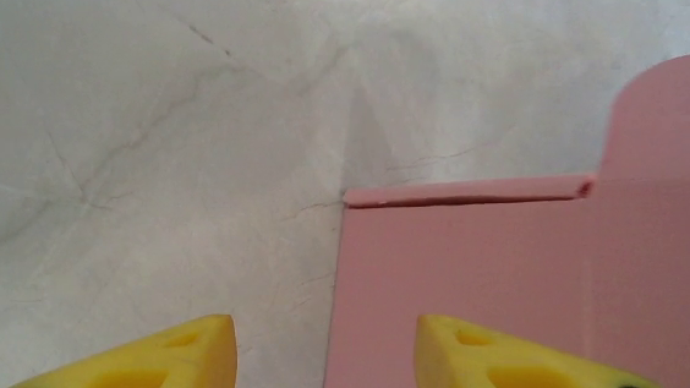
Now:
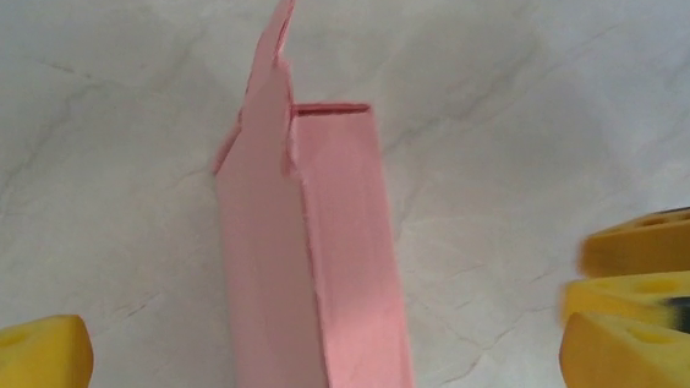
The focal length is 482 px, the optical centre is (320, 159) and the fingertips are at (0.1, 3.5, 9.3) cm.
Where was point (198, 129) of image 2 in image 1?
[332, 154]
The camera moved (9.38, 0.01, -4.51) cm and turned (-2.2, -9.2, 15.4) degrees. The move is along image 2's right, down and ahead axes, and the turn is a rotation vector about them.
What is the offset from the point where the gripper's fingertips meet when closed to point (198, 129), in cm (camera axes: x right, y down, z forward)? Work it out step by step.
In image 1: (332, 154)
Lens distortion: small
With the camera's turn undone = (332, 154) rotated by (2.2, 9.2, -15.4) degrees = (405, 122)
Parallax in x = 405 - 198 = 207 px
Pixels from centre = 405 - 320 = 85 px
Depth = (focal length × move right - pixels from centre × move ahead) / parallax = (482 × 9.38 - 85 × (-4.51)) / 207 = (4521.16 - (-383.35)) / 207 = 4904.51 / 207 = 23.7 cm
Right of the camera = (x - centre x) × depth / focal length = (198 - 320) × 23.7 / 482 = -6.0 cm
Down from the camera = (y - centre y) × depth / focal length = (129 - 159) × 23.7 / 482 = -1.5 cm
Offset = (right, down, depth) - fingertips = (-6.0, -1.5, 23.7) - (0.1, 3.5, 9.3) = (-6.1, -5.0, 14.4) cm
If I closed now, would that point be between the fingertips? no
